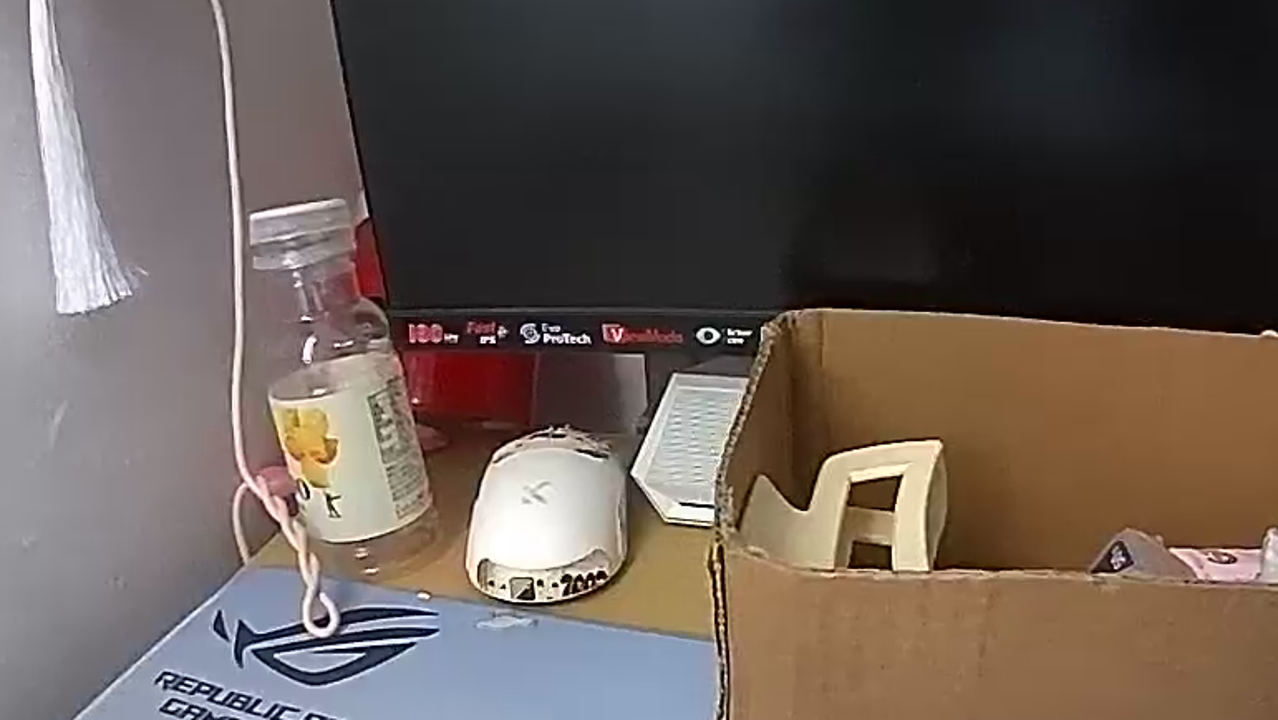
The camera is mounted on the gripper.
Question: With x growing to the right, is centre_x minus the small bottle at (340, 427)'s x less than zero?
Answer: no

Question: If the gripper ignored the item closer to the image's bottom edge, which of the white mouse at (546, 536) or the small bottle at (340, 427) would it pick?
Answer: the small bottle

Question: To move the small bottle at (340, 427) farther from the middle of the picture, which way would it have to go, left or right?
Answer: left

